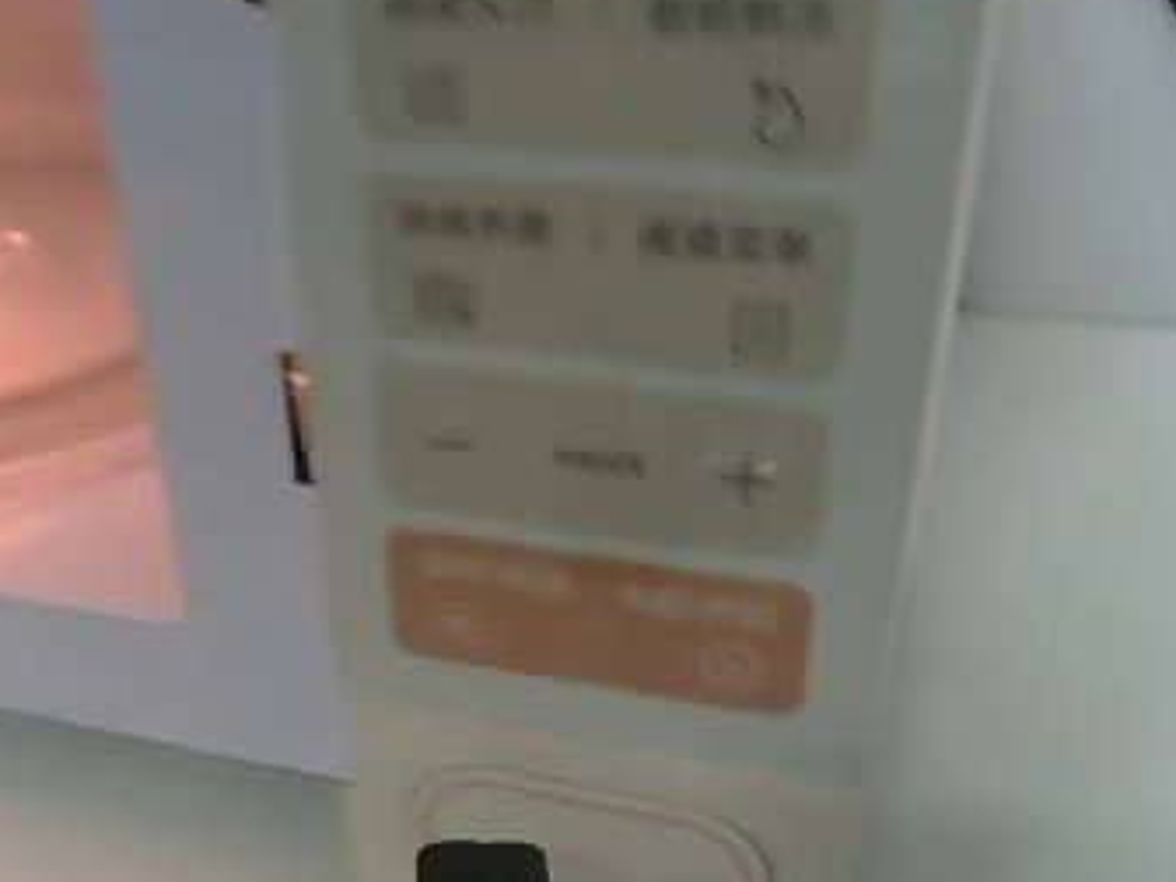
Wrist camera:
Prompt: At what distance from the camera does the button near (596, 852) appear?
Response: About 8.4 in.

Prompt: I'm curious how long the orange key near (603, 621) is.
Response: 2.3 in end to end.

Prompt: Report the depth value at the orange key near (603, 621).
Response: Roughly 7.5 in from the viewpoint.

